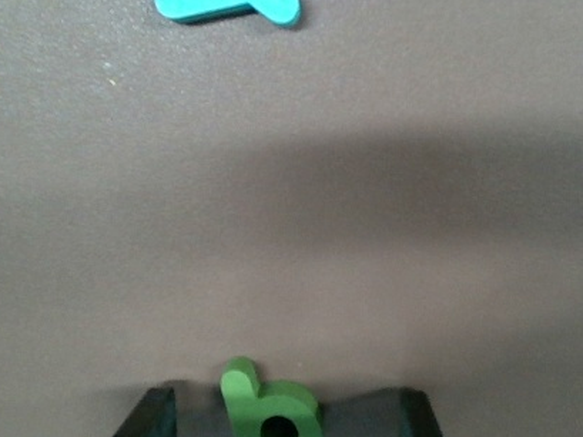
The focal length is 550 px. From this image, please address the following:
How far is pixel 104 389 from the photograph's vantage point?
0.160 m

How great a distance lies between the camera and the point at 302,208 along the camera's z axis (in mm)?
143

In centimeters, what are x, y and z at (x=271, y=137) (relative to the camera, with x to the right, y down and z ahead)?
(-0.5, -2.1, 14.0)

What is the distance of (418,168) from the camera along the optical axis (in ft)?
0.452

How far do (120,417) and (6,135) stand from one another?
84 millimetres

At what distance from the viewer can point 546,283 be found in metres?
0.140

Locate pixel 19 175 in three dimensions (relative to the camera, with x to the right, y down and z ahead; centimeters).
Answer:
(-7.1, -1.1, 14.9)

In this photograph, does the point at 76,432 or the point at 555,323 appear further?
the point at 76,432

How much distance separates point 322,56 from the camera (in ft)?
0.441

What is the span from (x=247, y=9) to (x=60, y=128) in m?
0.057

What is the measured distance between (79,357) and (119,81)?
0.254ft

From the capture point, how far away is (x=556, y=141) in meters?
0.133

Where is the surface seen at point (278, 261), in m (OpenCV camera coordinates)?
(-0.003, 0.011, 0.147)

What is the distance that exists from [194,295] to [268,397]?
34 mm

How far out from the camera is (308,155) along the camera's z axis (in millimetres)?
140

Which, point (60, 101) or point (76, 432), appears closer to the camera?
point (60, 101)

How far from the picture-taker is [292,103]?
13.7 cm

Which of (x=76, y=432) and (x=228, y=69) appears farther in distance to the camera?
(x=76, y=432)

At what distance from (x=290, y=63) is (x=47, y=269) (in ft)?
0.281

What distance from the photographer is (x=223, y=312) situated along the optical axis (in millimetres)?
151

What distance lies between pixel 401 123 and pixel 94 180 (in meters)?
0.080
